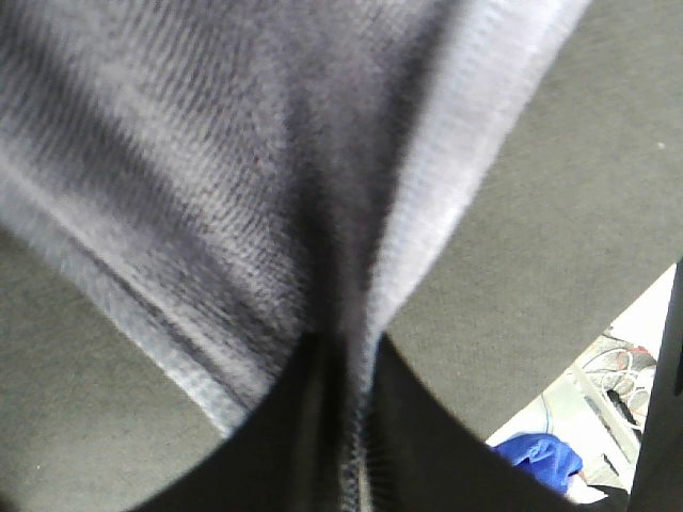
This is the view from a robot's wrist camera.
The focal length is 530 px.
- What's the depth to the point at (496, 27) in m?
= 0.103
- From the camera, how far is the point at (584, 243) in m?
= 0.160
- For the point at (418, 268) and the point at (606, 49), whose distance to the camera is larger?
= point at (418, 268)
